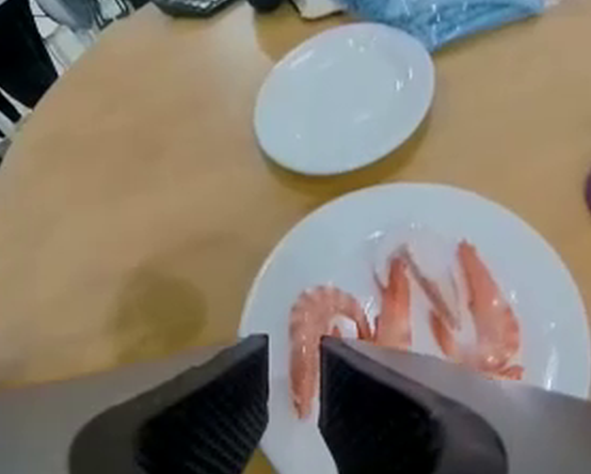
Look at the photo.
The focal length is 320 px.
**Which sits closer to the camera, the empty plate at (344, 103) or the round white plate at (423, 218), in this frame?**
the round white plate

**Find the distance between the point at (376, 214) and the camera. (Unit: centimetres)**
16.1cm

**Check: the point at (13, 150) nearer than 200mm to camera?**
no

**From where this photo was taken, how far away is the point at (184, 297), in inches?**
6.8in

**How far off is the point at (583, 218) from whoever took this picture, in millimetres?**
142mm

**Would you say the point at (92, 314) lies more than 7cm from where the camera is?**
yes

